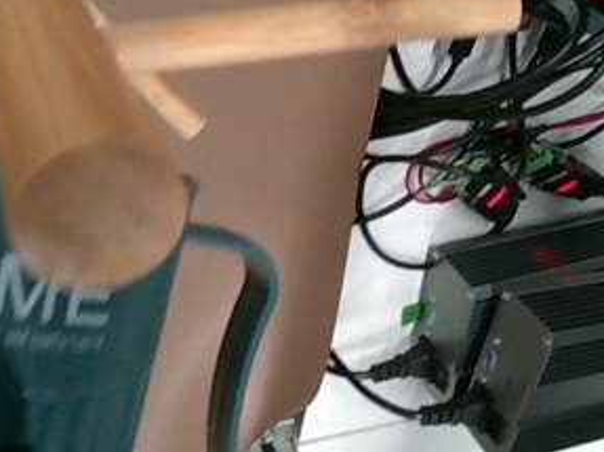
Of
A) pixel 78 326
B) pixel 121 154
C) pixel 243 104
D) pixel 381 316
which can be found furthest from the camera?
pixel 381 316

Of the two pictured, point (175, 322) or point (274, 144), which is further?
point (175, 322)

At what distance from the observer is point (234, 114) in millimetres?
450

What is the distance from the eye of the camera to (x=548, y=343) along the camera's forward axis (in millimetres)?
501

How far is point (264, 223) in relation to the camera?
1.631 feet

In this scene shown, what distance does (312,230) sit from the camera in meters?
0.51

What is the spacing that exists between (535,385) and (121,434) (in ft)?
1.31

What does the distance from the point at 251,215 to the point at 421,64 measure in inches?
5.43

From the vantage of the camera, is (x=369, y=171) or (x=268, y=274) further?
(x=369, y=171)

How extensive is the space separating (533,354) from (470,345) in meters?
0.06

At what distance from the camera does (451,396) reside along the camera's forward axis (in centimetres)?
59.3

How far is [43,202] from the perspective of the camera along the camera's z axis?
0.382 ft

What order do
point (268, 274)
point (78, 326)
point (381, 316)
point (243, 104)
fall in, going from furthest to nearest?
point (381, 316), point (243, 104), point (268, 274), point (78, 326)

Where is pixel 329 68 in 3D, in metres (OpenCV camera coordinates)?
(0.016, -0.089, 0.457)

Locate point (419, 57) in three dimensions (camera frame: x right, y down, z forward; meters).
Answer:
(0.071, -0.102, 0.487)

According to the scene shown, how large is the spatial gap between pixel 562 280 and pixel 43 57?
46.9cm

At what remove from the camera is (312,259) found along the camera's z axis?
0.53 meters

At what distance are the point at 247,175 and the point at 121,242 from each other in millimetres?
353

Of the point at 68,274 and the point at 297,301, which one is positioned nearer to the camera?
the point at 68,274

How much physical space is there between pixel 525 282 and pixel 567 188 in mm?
88

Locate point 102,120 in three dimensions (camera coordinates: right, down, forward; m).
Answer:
(-0.030, -0.016, 0.122)

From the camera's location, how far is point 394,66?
1.578 ft

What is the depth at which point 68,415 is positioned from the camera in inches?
6.14
